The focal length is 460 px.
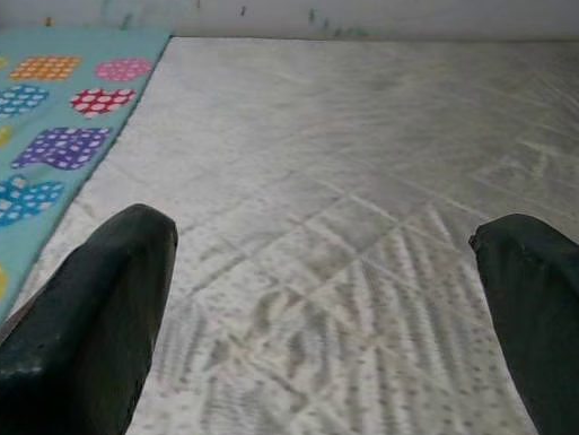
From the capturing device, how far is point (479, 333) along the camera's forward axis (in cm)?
50.7

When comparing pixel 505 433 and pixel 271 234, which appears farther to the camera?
pixel 271 234

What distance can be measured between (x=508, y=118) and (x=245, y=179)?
561mm

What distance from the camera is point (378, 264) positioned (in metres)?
0.587

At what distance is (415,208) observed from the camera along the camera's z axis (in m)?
0.679

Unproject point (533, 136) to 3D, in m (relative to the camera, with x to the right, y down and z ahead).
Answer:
(0.462, -0.154, 0.865)

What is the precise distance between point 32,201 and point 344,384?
515mm

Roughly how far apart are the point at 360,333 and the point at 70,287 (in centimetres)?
46.6

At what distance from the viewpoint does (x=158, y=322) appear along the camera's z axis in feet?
0.303

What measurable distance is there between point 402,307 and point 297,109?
51.6cm

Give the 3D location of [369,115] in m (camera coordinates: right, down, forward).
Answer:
(0.159, -0.201, 0.906)

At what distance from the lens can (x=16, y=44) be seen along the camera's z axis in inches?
44.19

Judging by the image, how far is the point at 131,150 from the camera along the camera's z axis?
0.787 metres

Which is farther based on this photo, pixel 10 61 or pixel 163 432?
pixel 10 61

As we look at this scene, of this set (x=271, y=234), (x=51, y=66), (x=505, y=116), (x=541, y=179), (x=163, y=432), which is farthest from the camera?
(x=51, y=66)

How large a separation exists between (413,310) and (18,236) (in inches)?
20.34

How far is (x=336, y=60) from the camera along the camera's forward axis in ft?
3.729

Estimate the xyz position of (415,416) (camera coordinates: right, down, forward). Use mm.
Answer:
(119, 186, 433)

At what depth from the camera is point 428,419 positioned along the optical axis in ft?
1.414

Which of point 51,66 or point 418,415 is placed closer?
point 418,415

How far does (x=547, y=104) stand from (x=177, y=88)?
31.03 inches

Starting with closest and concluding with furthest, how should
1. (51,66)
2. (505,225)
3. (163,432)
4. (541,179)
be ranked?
1. (505,225)
2. (163,432)
3. (541,179)
4. (51,66)

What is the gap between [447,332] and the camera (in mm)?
508
